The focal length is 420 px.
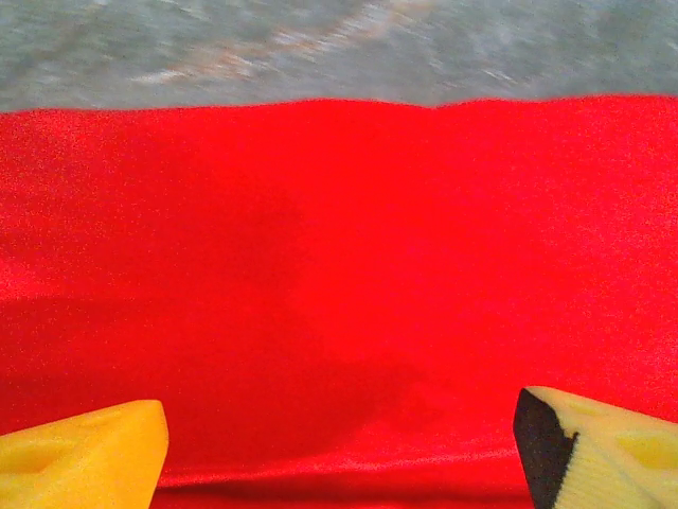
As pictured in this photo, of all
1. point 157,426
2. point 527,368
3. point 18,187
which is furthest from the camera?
point 527,368

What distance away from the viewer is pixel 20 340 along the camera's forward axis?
11.4cm

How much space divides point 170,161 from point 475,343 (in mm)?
109

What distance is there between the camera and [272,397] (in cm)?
12.8

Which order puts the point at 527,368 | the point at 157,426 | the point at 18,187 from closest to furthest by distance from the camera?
the point at 157,426
the point at 18,187
the point at 527,368

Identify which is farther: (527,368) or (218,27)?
(527,368)

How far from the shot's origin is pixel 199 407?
0.409ft

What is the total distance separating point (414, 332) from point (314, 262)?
0.040m

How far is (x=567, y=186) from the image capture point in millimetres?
134

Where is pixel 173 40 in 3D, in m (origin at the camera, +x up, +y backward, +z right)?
(0.061, -0.117, -0.045)

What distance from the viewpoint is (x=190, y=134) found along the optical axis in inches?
4.55

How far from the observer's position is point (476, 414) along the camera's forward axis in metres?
0.141

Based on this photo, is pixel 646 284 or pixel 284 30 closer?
pixel 284 30

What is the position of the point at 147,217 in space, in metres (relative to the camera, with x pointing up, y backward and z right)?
(0.010, -0.113, -0.051)

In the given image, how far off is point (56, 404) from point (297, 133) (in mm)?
104

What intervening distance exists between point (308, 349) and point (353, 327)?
0.015m

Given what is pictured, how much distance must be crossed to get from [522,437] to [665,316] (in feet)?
0.335

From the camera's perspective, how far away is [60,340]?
115 mm

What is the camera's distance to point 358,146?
0.123m

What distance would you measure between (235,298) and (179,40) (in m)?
0.075

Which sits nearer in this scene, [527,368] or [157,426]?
[157,426]

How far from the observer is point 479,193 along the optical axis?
0.423ft

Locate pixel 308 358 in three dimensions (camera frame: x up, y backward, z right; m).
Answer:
(-0.032, -0.128, -0.008)
